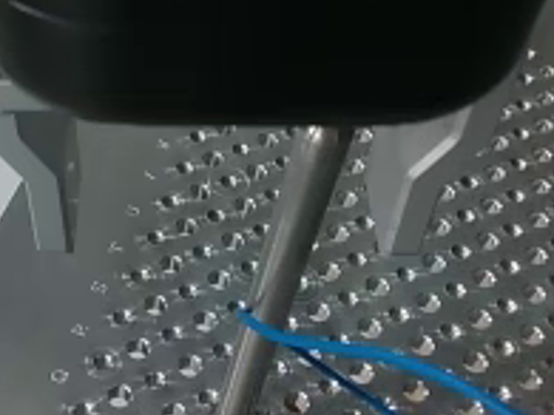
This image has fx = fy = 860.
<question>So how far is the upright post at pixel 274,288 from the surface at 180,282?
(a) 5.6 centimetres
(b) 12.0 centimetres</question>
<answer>(b)</answer>
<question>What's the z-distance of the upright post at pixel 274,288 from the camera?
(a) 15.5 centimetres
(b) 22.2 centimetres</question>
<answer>(b)</answer>
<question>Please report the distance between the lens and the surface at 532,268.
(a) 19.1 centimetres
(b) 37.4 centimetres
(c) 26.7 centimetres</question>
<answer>(b)</answer>
